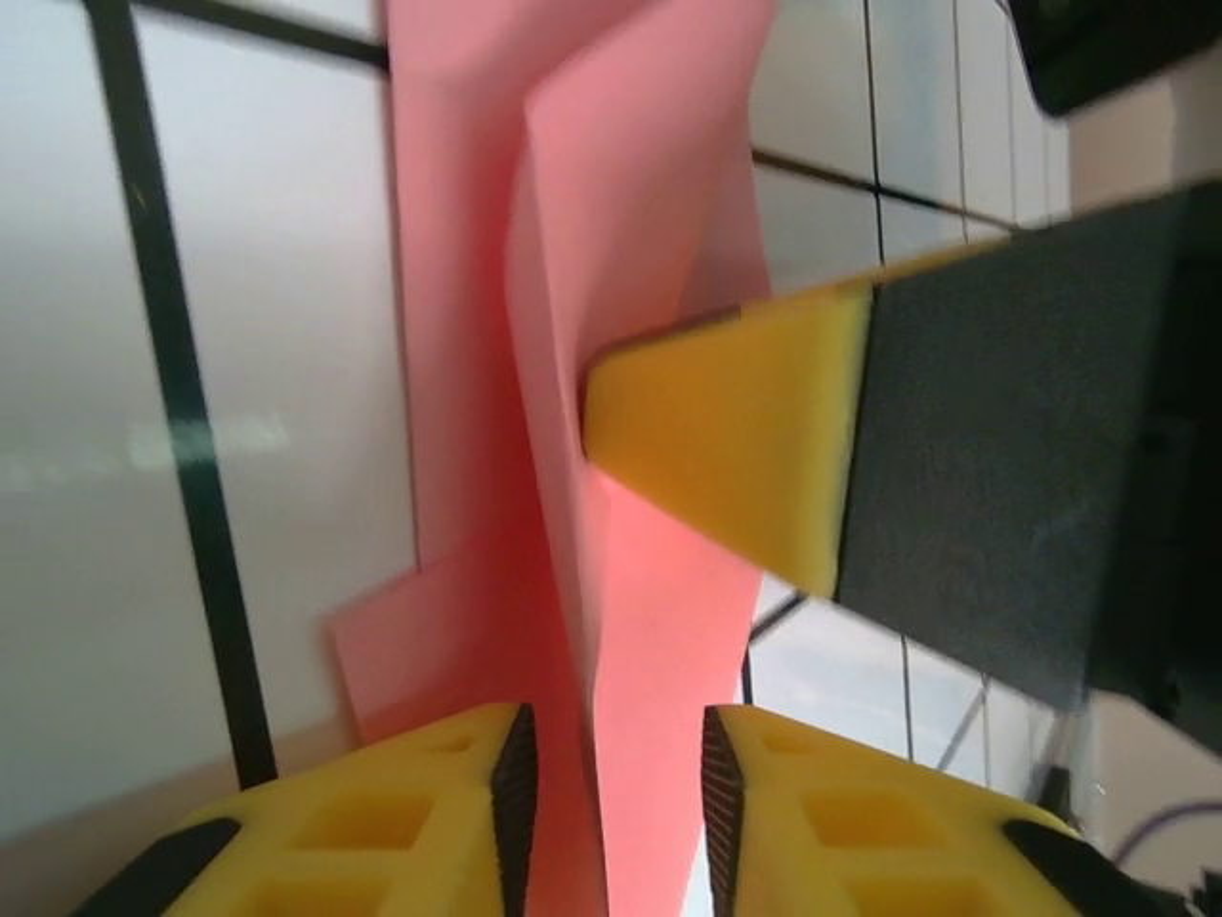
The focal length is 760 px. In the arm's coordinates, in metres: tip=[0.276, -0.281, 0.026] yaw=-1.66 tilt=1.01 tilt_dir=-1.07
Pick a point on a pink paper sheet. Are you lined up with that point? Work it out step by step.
Pink paper sheet: pixel (558, 597)
Where the gripper would land if lowered vertically: (511, 711)
Error right in the picture ≈ 0.010 m
Error up in the picture ≈ 0.016 m
Picture right, in the arm's axes = (cos(yaw), sin(yaw)) = (cos(-1.66), sin(-1.66)) = (-0.089, -0.996)
Picture up, in the arm's axes = (-sin(yaw), cos(yaw)) = (0.996, -0.089)
Move = error right × picture right + error up × picture up = 0.010 × (-0.089, -0.996) + 0.016 × (0.996, -0.089) = (0.015, -0.011) m
Goal = tip + move = (0.276, -0.281) + (0.015, -0.011) = (0.291, -0.292) m
Distance to move = √(0.015² + (-0.011)²) = 0.019 m
Lined up (within 0.02 m)? 0.019 < 0.02, so yes
